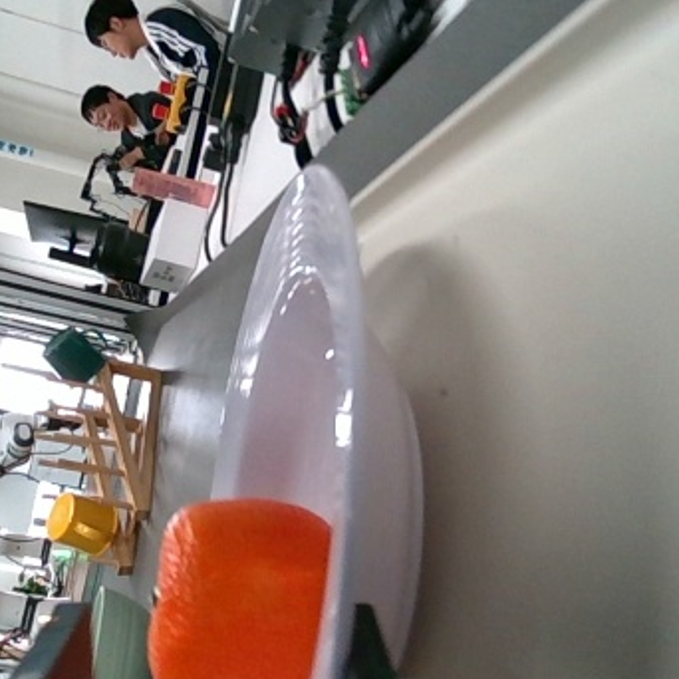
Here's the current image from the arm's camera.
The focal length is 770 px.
### Relative to the orange at column 243, row 572, is the plate at column 316, row 433 up or down in the image?
up

### Left or right: which way does the orange at column 243, row 572 travel to reach the yellow cup in this shot?
left

### Quick check: is the yellow cup less than 20 cm wide? Write 1 for yes and 0 for no.
1

